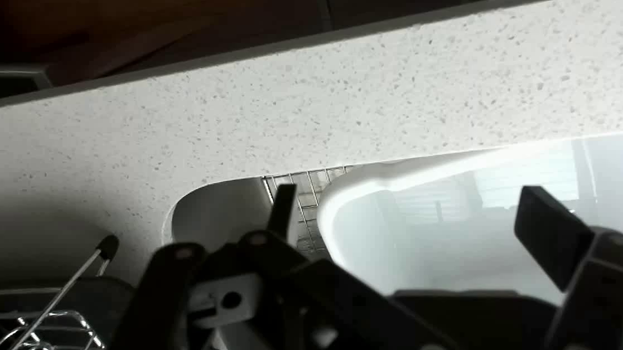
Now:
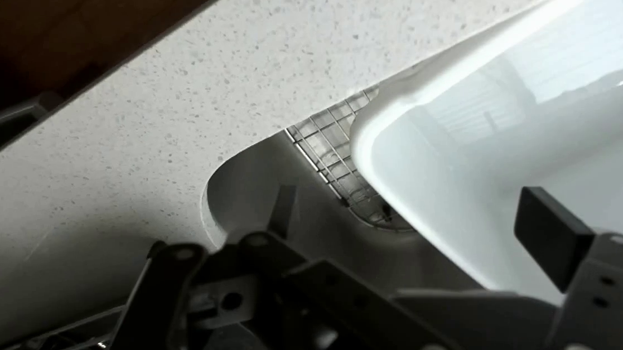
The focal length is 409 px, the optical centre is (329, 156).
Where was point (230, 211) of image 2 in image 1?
[186, 229]
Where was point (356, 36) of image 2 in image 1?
[359, 122]
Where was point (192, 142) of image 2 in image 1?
[184, 159]
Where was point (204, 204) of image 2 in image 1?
[170, 216]
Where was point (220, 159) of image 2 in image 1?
[203, 181]
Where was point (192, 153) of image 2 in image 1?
[180, 168]
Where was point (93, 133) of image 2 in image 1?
[96, 122]
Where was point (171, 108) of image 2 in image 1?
[178, 125]
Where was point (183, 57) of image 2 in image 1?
[208, 89]
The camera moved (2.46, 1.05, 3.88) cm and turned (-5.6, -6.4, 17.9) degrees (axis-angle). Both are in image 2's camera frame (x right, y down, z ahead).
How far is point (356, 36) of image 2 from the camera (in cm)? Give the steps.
Same point in image 1: (359, 122)
Lens distortion: small
Corrected for the turn = (359, 122) rotated by (5.6, 6.4, -17.9) degrees = (387, 66)
Parallax in x = 387 − 356 = 31 px
Pixels from centre = 387 − 329 = 58 px
Depth = (focal length × move right − pixels from centre × move ahead) / parallax = (409 × 2.46 − 58 × 3.88) / 31 = (1006.14 − 225.04) / 31 = 781.1 / 31 = 25.2 cm
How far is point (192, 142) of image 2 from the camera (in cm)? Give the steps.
Same point in image 1: (184, 159)
Lens distortion: small
Corrected for the turn = (184, 159) rotated by (5.6, 6.4, -17.9) degrees = (235, 156)
Parallax in x = 235 − 192 = 43 px
Pixels from centre = 235 − 329 = -94 px
Depth = (focal length × move right − pixels from centre × move ahead) / parallax = (409 × 2.46 − (-94) × 3.88) / 43 = (1006.14 − (-364.72)) / 43 = 1370.86 / 43 = 31.9 cm
